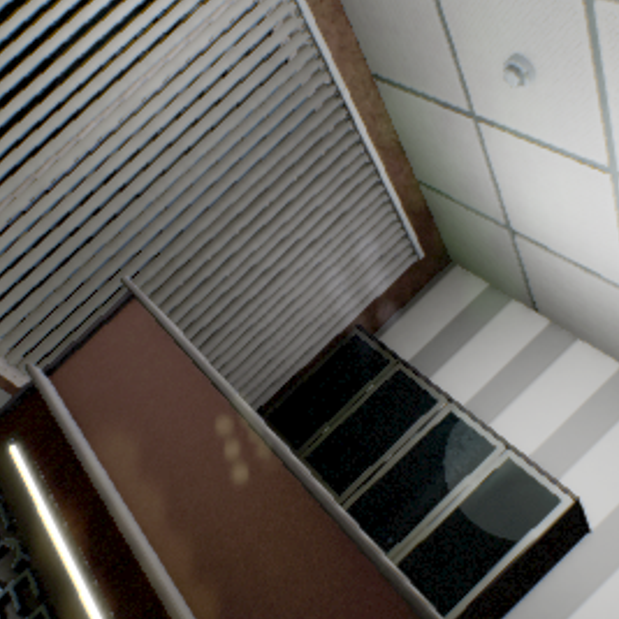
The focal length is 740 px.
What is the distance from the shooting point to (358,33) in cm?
491

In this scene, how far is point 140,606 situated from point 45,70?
3.32m

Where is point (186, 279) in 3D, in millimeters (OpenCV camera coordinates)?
(-814, -175, 4910)

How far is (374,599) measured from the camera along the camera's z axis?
5.02ft

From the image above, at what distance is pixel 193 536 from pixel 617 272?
11.3 feet

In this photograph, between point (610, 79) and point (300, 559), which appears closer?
point (300, 559)

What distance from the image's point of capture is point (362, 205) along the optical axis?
552 centimetres

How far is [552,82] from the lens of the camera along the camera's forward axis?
3.67 m

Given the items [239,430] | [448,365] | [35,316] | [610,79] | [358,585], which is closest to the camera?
[358,585]

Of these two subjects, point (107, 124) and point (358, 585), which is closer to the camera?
point (358, 585)

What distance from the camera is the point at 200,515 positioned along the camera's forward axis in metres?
1.85

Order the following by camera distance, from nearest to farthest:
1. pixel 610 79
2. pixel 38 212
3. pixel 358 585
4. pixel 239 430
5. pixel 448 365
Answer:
pixel 358 585 → pixel 239 430 → pixel 610 79 → pixel 38 212 → pixel 448 365

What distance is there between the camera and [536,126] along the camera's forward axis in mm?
4042

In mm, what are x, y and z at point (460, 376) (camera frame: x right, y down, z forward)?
(1180, 555, 5836)

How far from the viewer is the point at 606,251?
4377 mm

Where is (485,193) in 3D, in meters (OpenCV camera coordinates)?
(1.17, -0.75, 5.09)

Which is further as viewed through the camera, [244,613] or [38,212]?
[38,212]

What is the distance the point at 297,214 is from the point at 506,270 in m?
1.69

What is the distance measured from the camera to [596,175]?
3919mm

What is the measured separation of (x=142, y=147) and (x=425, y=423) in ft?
8.48

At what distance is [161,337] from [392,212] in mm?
3692

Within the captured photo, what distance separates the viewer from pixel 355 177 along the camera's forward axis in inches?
213

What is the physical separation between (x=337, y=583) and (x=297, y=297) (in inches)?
162
